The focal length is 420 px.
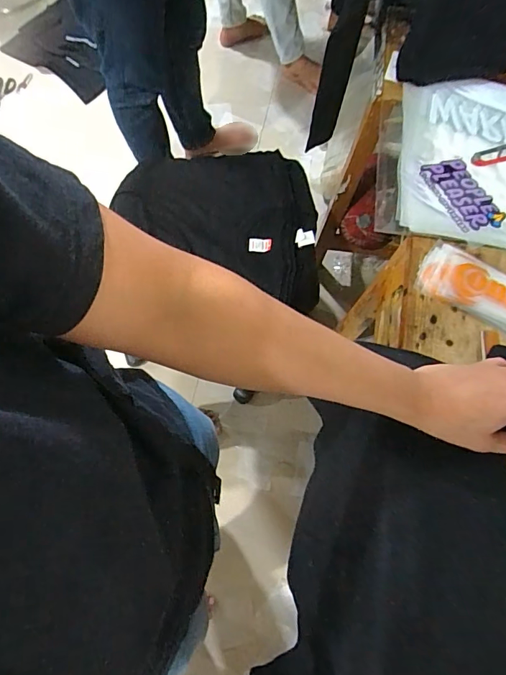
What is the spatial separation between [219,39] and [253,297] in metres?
1.886

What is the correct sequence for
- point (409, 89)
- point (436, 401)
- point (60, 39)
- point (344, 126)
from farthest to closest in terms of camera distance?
1. point (60, 39)
2. point (344, 126)
3. point (409, 89)
4. point (436, 401)

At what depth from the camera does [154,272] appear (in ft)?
0.796

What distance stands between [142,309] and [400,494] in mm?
361

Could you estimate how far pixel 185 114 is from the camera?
4.873 ft

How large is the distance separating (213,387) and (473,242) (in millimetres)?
813

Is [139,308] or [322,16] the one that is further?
[322,16]

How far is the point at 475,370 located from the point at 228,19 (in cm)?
188.7

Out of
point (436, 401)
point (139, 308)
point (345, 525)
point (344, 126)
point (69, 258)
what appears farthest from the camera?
point (344, 126)

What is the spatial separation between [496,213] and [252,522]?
95.8 centimetres

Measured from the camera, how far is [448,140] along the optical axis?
703 millimetres

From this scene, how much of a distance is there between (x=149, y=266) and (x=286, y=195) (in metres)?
0.876

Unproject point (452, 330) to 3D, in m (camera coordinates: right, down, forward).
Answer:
(0.265, -0.008, 0.598)

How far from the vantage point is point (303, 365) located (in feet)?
1.005

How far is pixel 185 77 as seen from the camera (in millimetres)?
1340

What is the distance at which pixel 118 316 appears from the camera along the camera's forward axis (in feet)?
0.761

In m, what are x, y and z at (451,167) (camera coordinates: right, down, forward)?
(0.295, -0.253, 0.681)

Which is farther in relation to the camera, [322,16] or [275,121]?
[322,16]

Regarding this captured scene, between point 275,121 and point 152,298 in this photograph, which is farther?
point 275,121

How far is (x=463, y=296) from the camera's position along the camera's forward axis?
606 millimetres

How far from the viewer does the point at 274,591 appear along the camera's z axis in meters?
1.126

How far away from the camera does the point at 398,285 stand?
27.60 inches

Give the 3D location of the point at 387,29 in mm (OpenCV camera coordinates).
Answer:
(227, -530, 787)
